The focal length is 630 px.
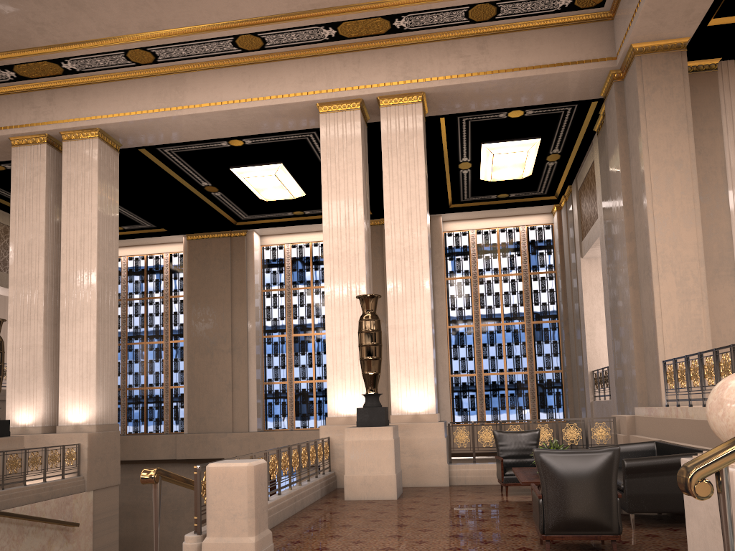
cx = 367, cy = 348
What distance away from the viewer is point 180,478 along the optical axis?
531cm

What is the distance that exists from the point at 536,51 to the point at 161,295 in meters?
12.8

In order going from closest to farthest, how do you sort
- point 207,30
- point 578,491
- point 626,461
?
point 578,491 < point 626,461 < point 207,30

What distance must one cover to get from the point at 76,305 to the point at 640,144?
9.52 metres

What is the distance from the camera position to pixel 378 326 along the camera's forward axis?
8.82 meters

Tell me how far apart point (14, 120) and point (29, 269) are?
2734 millimetres

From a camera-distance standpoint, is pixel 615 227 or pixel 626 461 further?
pixel 615 227

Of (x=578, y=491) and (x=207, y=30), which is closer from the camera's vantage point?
(x=578, y=491)

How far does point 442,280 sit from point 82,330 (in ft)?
30.4

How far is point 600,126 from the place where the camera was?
38.3ft

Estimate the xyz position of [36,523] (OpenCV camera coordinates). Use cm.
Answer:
(-481, 255, 918)

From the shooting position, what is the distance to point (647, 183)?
903 cm

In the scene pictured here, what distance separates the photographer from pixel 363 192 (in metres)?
10.5

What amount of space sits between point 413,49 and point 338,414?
19.9 ft

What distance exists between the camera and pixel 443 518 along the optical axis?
6.78 meters

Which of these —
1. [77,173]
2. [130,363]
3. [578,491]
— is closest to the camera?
[578,491]

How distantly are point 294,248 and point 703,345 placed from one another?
12036 mm

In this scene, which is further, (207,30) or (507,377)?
(507,377)

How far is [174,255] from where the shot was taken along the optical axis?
1885 cm

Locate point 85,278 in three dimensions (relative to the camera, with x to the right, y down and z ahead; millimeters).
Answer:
(-4941, -1217, 11091)

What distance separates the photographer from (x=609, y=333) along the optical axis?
11908 millimetres

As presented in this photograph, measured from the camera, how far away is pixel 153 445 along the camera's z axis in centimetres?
1744

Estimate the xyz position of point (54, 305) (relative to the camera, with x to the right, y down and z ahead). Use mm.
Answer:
(-5678, -777, 11486)
